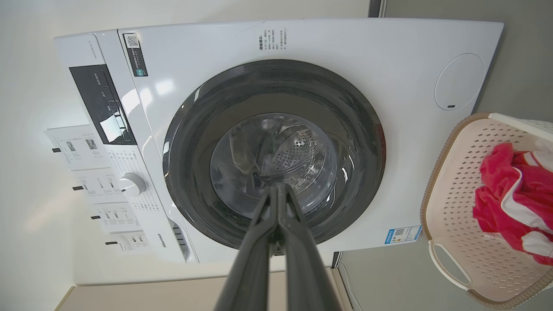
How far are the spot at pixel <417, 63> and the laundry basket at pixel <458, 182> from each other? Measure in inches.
9.6 inches
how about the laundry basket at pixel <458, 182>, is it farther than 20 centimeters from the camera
Yes
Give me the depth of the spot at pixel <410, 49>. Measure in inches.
14.6 inches
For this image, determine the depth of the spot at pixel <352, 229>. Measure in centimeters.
59.7 centimeters
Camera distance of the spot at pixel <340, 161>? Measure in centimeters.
48.0 centimeters
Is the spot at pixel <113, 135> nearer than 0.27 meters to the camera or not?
No
